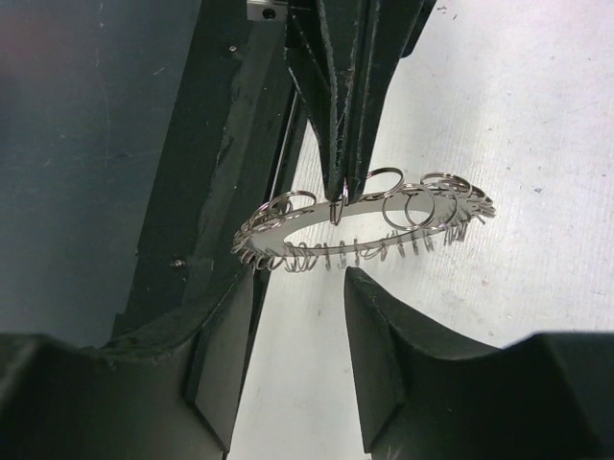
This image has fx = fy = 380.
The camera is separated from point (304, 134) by 39.0 centimeters.
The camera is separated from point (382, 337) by 8.1 centimeters.
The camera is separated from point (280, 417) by 35.5 centimeters.
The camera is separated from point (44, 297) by 43.8 centimeters.
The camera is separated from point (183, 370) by 6.4 centimeters.
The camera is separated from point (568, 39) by 33.7 centimeters.
